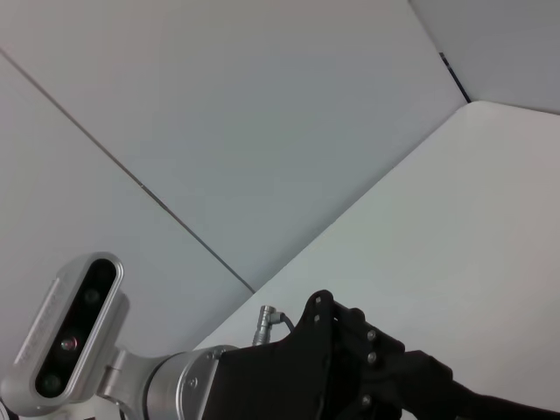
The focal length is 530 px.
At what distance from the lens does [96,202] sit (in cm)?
64.4

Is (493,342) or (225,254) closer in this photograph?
(493,342)

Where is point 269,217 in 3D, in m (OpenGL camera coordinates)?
(-0.023, -0.009, -0.726)

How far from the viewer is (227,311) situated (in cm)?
75.0

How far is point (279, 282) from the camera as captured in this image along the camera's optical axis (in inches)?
27.95

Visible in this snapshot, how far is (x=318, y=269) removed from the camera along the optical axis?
673 mm

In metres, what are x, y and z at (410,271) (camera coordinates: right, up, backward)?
(0.133, -0.065, -0.567)

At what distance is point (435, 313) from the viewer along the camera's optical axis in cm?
50.5

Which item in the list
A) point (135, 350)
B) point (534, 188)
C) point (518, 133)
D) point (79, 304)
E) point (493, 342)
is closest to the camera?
point (79, 304)

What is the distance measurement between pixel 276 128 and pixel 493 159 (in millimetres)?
266

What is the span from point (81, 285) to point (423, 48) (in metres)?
0.578

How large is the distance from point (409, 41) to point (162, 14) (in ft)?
1.058

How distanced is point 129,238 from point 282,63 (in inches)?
11.48

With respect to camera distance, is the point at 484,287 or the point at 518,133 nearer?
the point at 484,287

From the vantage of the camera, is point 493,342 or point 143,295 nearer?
point 493,342

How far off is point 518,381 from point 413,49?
466mm

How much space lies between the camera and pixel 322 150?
28.38 inches

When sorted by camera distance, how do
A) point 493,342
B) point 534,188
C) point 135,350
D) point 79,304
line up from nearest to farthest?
point 79,304 → point 493,342 → point 534,188 → point 135,350

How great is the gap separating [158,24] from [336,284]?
36.2cm

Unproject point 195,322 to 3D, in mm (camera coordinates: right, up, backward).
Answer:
(-126, -155, -740)

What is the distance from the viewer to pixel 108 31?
23.19 inches

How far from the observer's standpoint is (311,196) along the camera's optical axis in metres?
0.737

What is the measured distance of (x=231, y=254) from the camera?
0.725 meters
